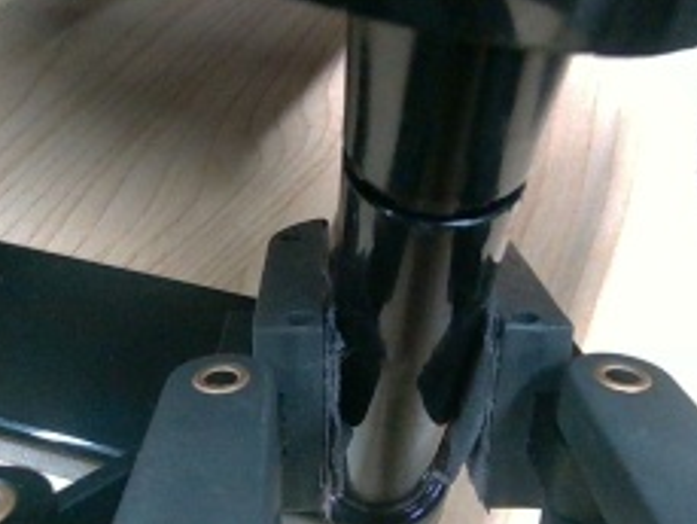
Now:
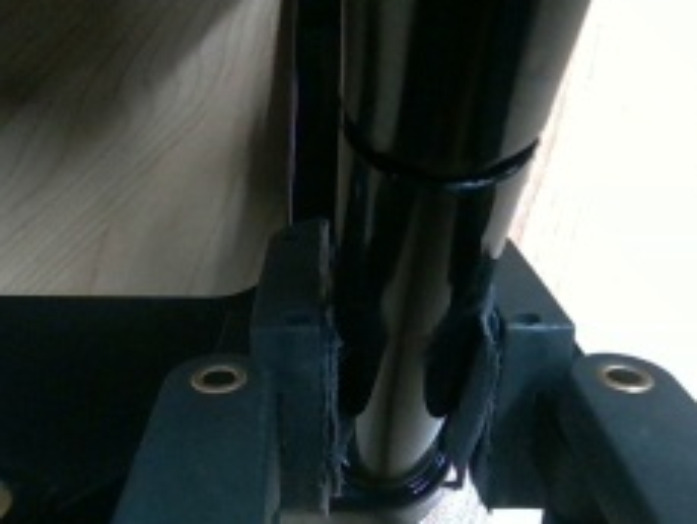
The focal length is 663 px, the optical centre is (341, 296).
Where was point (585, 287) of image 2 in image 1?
out of view
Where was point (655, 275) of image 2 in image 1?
out of view
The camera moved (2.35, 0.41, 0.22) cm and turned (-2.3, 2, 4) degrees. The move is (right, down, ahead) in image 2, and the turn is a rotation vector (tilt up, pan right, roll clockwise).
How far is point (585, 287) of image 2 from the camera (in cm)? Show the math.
In image 1: out of view, so can't triangulate
Estimated depth ~ 13.9 cm
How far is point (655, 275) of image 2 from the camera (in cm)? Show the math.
In image 1: out of view, so can't triangulate
Estimated depth ~ 14.2 cm
